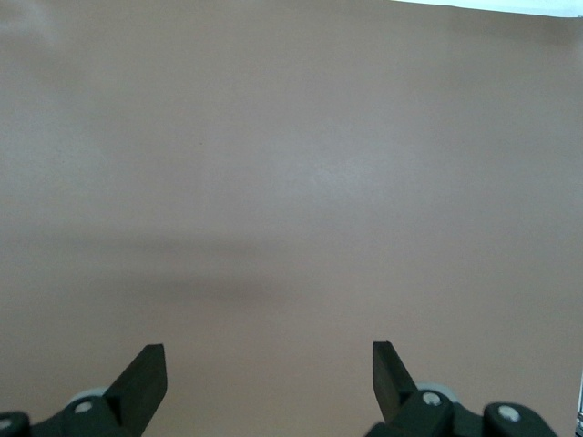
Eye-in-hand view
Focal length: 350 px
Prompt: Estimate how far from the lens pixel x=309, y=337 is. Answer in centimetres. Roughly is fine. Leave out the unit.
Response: 65

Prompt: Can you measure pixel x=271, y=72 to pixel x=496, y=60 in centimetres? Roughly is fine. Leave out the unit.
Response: 41

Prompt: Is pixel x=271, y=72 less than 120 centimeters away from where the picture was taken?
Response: yes

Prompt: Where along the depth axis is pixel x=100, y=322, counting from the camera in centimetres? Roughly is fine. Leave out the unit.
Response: 64

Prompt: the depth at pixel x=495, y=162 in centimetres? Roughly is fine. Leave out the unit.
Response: 65

